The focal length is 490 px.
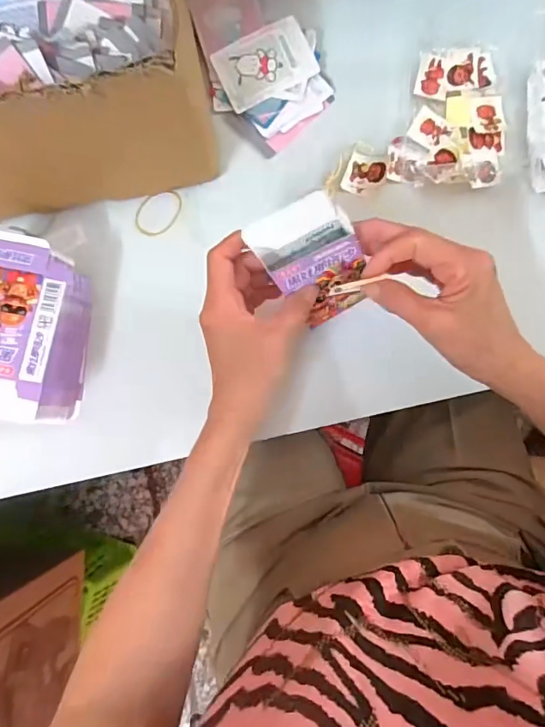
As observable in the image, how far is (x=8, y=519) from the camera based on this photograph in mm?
993

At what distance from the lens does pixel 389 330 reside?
449 mm

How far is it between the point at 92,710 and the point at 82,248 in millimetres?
364

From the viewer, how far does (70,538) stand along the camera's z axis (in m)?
1.07

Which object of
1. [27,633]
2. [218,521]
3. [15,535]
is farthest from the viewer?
[15,535]

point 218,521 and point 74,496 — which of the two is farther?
point 74,496

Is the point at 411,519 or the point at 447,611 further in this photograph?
the point at 411,519

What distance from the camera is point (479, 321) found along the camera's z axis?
12.31 inches

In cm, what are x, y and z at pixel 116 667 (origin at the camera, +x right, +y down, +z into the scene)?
(-9.4, 18.4, 29.7)

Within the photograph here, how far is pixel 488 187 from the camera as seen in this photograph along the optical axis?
442 mm

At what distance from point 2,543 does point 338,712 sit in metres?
0.94

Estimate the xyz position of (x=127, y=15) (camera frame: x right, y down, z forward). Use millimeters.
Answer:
(-122, -292, 410)

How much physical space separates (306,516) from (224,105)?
0.43 m

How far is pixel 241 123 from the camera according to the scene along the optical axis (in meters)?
0.46

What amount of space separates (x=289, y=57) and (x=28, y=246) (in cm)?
29.4

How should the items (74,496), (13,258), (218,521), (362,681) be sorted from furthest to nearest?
(74,496) → (13,258) → (218,521) → (362,681)

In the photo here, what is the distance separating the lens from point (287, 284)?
1.191ft

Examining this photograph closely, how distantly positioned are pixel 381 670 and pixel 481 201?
1.276ft

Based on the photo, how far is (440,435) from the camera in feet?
1.79

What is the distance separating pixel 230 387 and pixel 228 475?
0.06m

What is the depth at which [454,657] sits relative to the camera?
10.97 inches

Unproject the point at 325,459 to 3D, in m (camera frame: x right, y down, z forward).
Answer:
(0.060, 0.110, 0.559)

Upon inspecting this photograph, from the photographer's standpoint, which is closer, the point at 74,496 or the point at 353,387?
the point at 353,387
